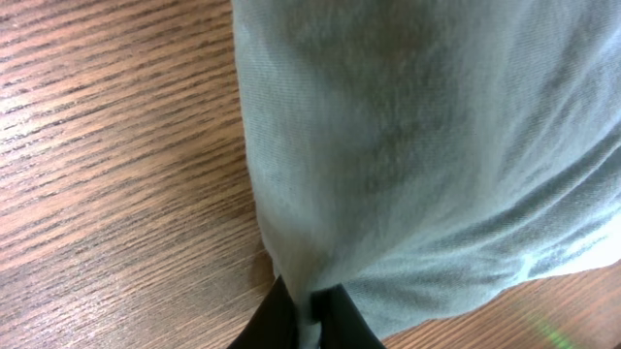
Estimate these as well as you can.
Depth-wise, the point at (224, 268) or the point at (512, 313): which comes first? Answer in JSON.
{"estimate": "point at (224, 268)"}
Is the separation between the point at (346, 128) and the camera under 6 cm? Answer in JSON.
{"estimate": false}
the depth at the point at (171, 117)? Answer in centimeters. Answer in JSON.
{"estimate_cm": 8.7}
